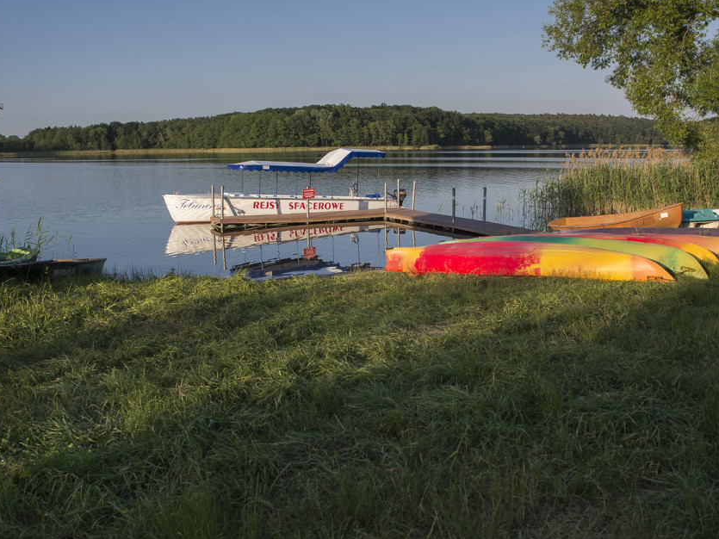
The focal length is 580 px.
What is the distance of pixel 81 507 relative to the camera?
242 centimetres

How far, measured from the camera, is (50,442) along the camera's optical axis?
2935mm

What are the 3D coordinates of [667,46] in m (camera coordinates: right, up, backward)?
(7.85, 5.68, -14.56)

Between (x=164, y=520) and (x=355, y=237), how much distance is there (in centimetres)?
1612

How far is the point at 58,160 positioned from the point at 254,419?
85.8m

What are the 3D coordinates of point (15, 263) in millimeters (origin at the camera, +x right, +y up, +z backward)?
(-5295, 106, -8842)

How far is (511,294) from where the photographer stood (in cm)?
620

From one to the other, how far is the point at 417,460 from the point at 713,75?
47.5ft

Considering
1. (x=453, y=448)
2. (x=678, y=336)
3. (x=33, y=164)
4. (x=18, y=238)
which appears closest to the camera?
(x=453, y=448)

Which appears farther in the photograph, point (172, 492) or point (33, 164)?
point (33, 164)

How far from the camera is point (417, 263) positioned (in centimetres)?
851

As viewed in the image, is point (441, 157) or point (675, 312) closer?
point (675, 312)

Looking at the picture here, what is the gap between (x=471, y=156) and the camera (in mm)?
78286

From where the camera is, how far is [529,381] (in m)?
3.50

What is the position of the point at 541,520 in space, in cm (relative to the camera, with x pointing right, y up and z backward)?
(72, -99, -234)

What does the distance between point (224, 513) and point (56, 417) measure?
151 centimetres

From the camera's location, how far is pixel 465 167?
1976 inches

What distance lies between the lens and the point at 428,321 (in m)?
5.32

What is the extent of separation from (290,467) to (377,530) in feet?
2.11

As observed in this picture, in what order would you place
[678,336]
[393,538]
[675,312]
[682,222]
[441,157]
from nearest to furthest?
[393,538], [678,336], [675,312], [682,222], [441,157]

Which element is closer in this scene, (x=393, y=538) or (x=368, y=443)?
(x=393, y=538)

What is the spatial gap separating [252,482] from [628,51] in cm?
1717

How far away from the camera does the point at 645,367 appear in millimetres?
3674
